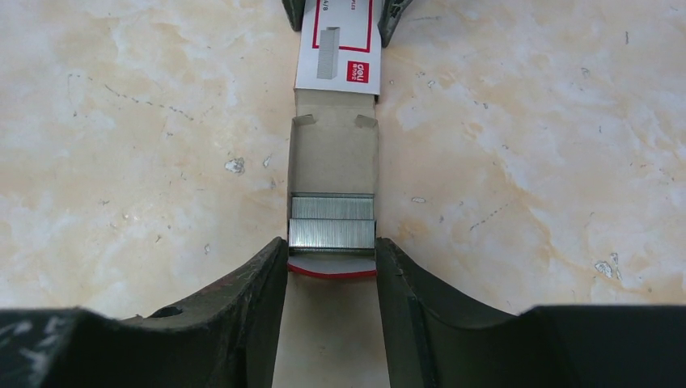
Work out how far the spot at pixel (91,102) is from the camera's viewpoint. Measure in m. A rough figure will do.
Estimated at 0.17 m.
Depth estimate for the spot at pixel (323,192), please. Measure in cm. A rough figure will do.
It's 16 cm away.
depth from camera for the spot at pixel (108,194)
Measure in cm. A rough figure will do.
Looks like 16 cm.
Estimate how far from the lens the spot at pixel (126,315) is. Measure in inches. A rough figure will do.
The depth is 6 in.
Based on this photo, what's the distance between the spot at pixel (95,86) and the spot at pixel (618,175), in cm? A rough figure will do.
It comes to 25 cm.
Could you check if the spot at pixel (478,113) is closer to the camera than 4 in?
no
